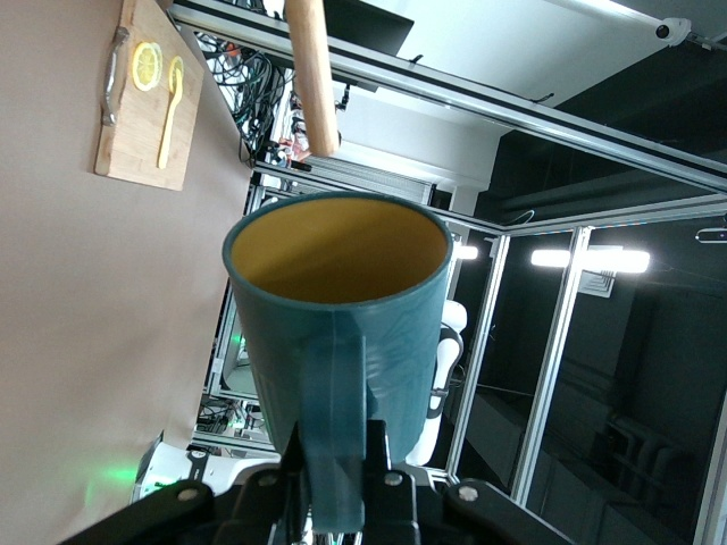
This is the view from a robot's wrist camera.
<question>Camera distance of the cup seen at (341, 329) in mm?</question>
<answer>Roughly 128mm from the viewpoint.</answer>
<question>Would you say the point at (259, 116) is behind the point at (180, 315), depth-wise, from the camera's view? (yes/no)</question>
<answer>Yes.</answer>
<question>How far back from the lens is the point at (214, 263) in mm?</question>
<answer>Its depth is about 1463mm.</answer>
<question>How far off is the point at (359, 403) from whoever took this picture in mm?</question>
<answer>I'd estimate 126mm.</answer>
